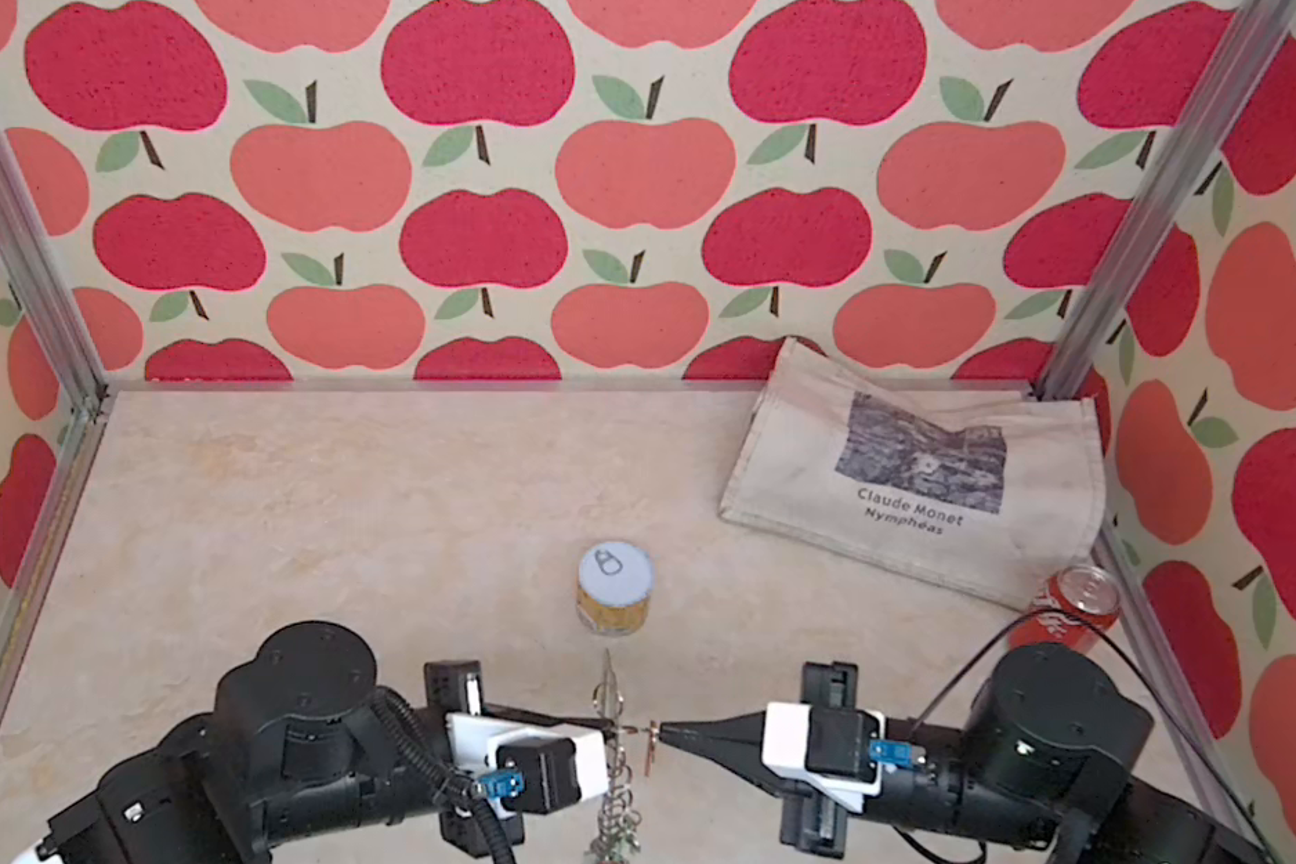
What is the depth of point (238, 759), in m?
0.464
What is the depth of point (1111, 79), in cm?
98.2
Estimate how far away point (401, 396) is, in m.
1.244
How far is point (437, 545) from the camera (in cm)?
109.7
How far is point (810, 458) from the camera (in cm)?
106.8
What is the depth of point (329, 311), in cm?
120.8
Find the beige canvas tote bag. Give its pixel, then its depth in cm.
(989, 491), 101.9 cm
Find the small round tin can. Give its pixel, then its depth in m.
(615, 579), 0.995 m
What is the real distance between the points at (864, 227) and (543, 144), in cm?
37.1
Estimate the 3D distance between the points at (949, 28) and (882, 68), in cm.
6.7
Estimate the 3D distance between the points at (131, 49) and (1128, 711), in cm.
97.0
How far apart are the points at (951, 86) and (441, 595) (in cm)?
71.8
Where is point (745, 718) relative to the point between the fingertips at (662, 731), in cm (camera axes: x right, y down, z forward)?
4.3, -1.3, -2.0
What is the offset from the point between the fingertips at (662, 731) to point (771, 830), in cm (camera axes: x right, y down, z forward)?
6.1, 5.5, -0.4
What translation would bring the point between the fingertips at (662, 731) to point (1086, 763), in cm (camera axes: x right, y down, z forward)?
17.6, -1.5, -11.9
